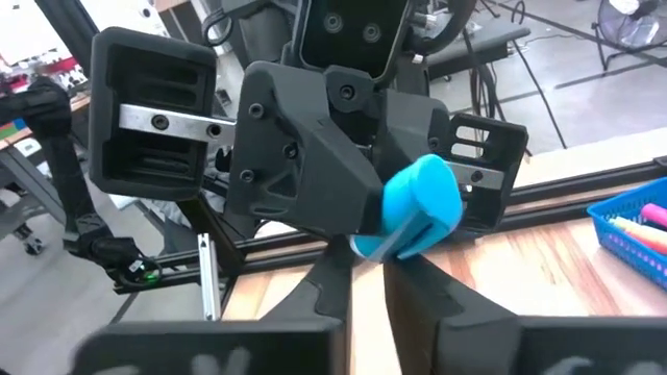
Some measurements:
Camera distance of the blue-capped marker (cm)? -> 6.2 centimetres.
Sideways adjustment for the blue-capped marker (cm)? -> 0.7 centimetres to the right.
